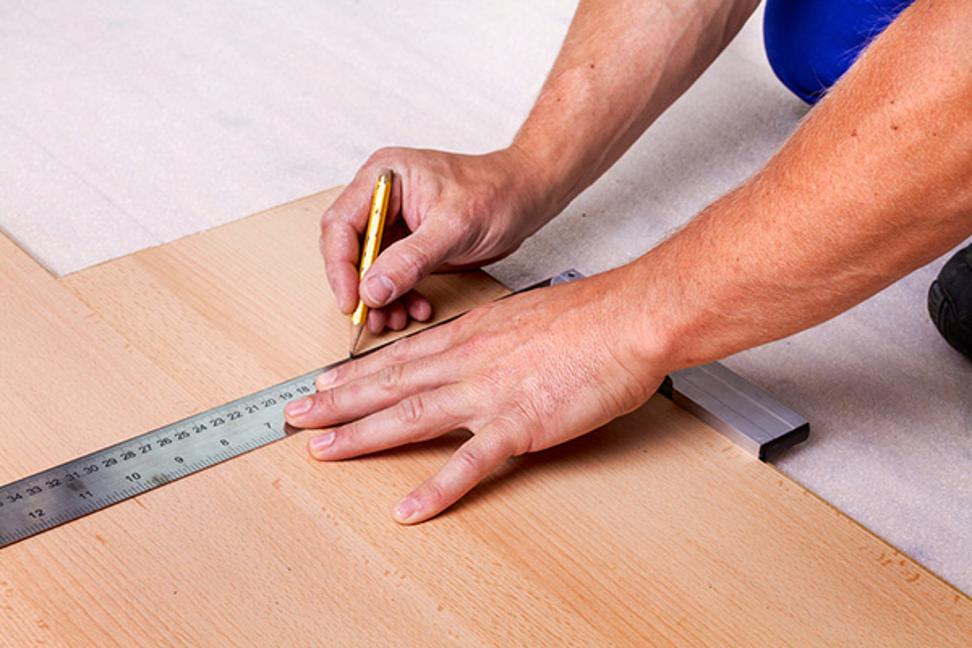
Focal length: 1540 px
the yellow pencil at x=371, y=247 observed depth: 0.73 m
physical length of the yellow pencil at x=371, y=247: 0.09 m
